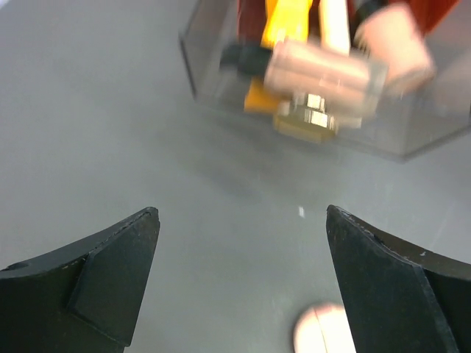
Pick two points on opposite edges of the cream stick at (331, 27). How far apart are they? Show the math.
True size ≈ 1.9 cm
Edge pixels: (320, 28), (348, 26)
Apparent size = √((348 − 320)² + (28 − 26)²) = 28 px
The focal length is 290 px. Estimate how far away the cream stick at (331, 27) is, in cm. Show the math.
Depth = focal length × true size ÷ apparent size = 290 × 1.9 ÷ 28 = 19.7 cm
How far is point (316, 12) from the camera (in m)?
0.22
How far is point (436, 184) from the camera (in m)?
0.28
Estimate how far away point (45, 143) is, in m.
0.28
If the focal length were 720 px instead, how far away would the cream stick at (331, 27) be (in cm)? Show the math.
Depth = focal length × true size ÷ apparent size = 720 × 1.9 ÷ 28 = 48.9 cm
